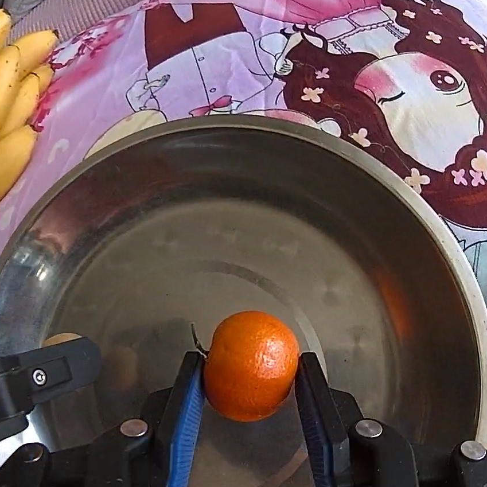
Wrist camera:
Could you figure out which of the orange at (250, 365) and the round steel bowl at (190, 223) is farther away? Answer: The round steel bowl.
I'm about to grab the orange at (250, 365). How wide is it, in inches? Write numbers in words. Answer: One inch.
